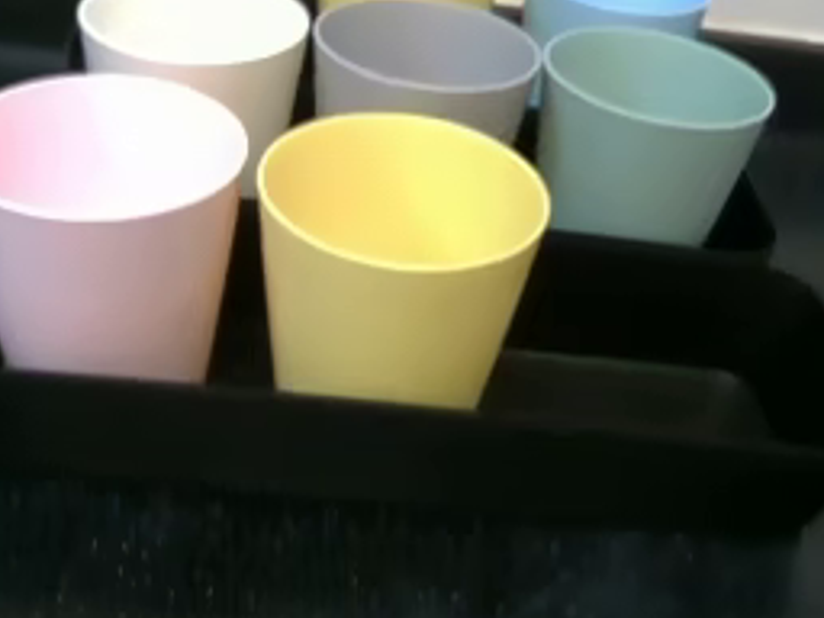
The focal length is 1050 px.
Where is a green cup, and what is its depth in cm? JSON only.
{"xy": [664, 188], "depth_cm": 34.6}
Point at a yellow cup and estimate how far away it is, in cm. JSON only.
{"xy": [407, 207], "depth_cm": 31.5}
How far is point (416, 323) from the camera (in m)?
0.259
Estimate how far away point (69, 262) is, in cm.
25.1
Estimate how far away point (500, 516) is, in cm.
30.0
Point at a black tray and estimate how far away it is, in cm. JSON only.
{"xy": [706, 333], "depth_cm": 35.7}
